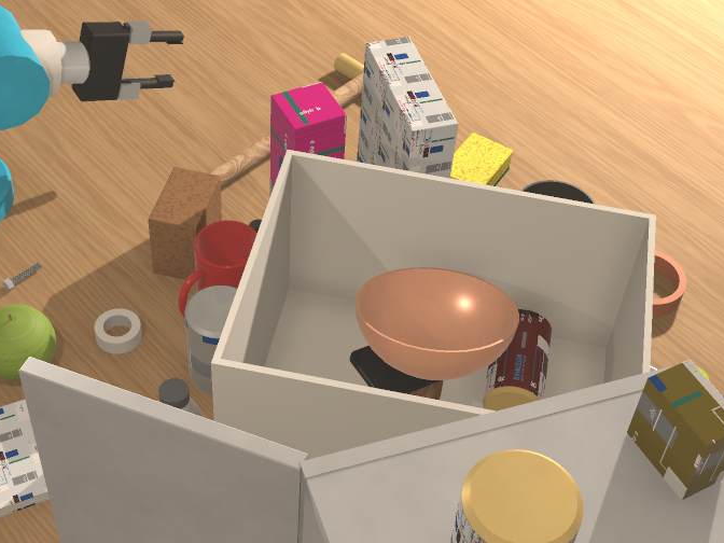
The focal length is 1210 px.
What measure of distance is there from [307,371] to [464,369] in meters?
0.225

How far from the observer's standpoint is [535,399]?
4.278ft

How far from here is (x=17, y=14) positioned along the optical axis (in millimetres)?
1797

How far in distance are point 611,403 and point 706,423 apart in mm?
96

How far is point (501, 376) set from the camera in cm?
131.5

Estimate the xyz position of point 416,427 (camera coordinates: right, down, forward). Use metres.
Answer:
(0.050, 0.144, 1.119)

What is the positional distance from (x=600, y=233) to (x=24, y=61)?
26.18 inches

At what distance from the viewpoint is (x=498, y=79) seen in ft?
5.791

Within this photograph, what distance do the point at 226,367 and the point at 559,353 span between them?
0.473 meters

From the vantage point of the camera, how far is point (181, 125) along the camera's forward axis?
1.654m

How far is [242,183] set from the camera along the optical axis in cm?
158.5

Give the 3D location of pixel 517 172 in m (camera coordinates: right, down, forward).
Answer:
(0.210, -0.133, 1.631)

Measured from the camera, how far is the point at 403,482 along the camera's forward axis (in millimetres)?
790

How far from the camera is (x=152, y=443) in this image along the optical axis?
0.837 m

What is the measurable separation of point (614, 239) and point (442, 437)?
1.816ft

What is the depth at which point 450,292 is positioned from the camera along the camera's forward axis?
1.361 meters

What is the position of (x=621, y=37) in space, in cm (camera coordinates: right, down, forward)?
(39.9, -36.1, 185.4)

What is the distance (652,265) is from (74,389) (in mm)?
638
